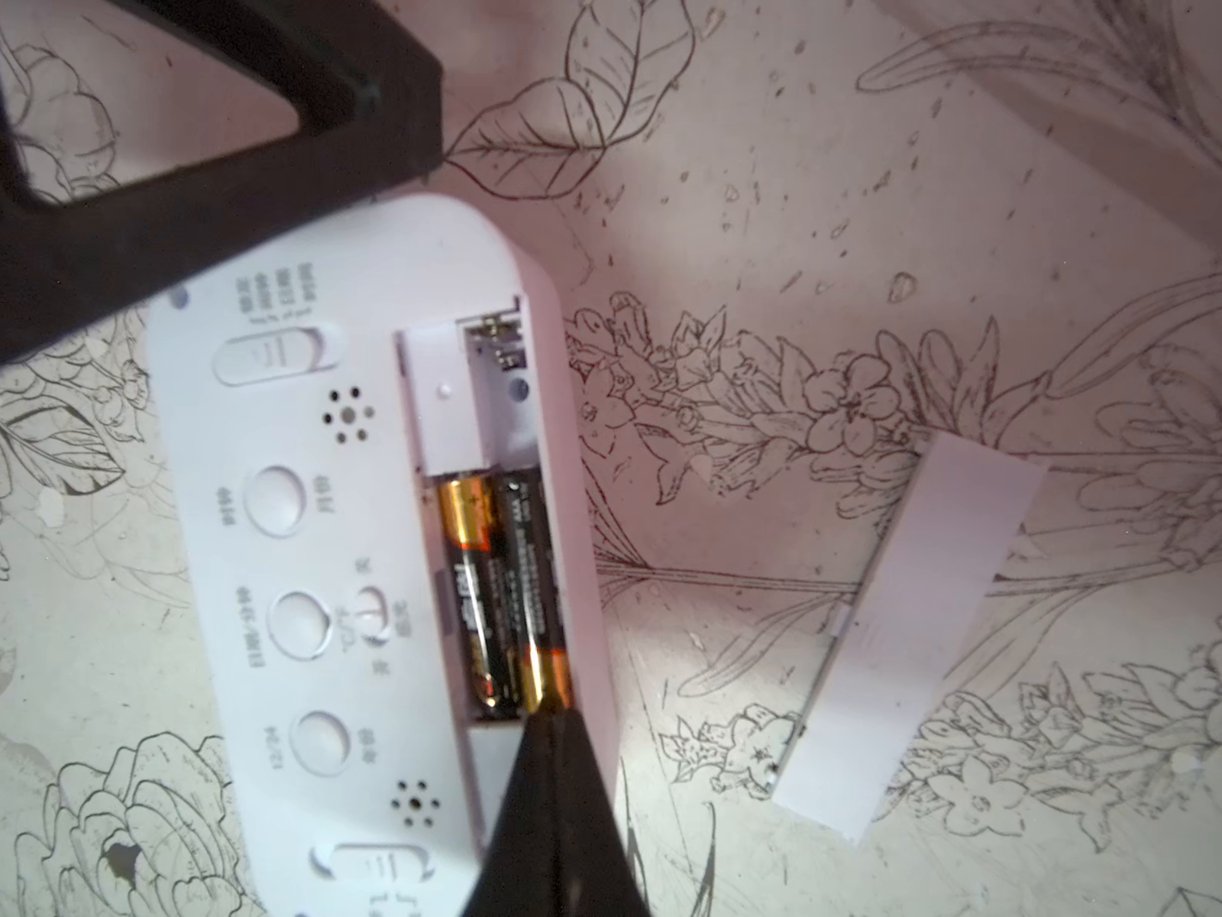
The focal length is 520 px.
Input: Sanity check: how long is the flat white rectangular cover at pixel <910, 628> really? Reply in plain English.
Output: The longest side of the flat white rectangular cover at pixel <910, 628> is approximately 0.095 metres.
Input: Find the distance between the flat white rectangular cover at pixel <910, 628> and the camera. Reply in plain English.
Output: Seen from the camera, the flat white rectangular cover at pixel <910, 628> lies at a depth of 0.122 metres.
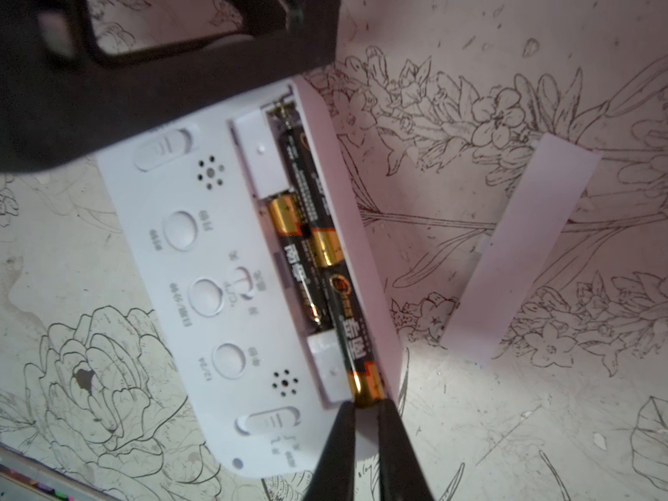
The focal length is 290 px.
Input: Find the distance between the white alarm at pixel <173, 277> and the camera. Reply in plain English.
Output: Seen from the camera, the white alarm at pixel <173, 277> lies at a depth of 0.101 metres.
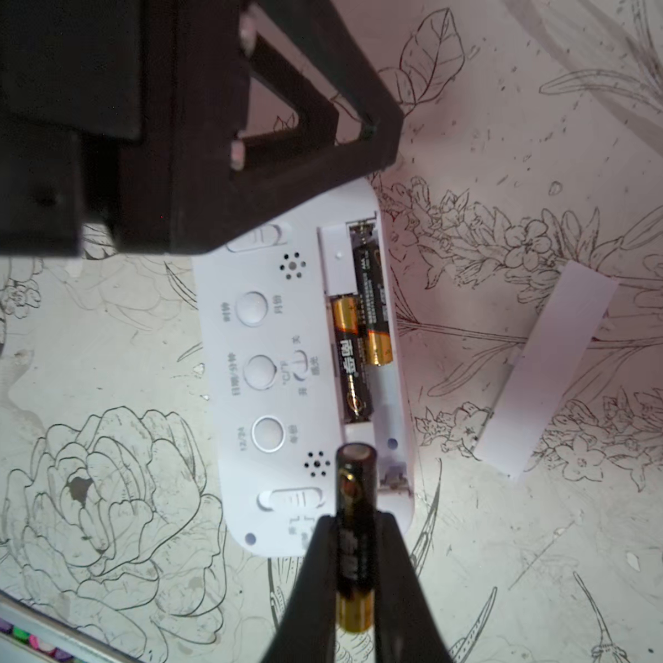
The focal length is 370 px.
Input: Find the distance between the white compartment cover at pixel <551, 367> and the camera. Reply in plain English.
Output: Seen from the camera, the white compartment cover at pixel <551, 367> lies at a depth of 0.172 metres.
